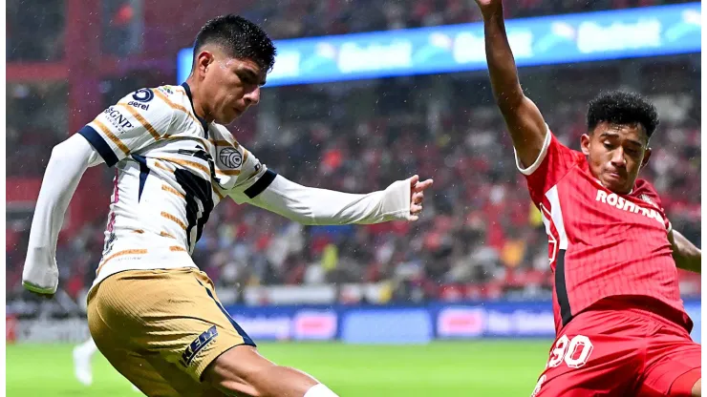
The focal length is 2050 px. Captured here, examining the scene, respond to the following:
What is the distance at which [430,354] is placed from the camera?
2678cm

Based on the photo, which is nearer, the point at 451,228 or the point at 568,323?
the point at 568,323

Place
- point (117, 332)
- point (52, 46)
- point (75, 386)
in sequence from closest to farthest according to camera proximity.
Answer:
point (117, 332) → point (75, 386) → point (52, 46)

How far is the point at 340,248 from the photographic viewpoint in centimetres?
4087

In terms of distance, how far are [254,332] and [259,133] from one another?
45.2 feet

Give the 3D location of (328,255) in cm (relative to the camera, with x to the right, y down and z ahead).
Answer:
(-50, 112, 4031)

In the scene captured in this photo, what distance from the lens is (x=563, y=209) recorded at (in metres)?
7.86

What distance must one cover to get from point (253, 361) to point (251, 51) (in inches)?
60.5

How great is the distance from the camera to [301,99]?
48375 mm

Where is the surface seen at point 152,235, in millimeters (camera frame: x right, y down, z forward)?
(-703, 129, 7172)

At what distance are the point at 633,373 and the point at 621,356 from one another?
0.26 ft

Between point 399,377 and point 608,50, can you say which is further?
point 608,50

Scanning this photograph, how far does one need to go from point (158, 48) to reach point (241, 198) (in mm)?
40964

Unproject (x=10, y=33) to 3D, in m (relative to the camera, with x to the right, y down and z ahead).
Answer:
(-8.66, -4.17, 51.87)

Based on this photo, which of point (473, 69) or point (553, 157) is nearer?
point (553, 157)

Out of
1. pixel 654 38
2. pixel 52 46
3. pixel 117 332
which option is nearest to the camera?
pixel 117 332

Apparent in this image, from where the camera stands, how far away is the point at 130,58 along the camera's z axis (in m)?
48.6

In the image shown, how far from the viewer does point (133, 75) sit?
48562mm

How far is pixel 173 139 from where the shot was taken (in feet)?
24.2

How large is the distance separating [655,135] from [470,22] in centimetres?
481

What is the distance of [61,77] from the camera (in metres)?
50.4

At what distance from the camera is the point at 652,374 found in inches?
283

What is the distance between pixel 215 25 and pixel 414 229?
33282 mm
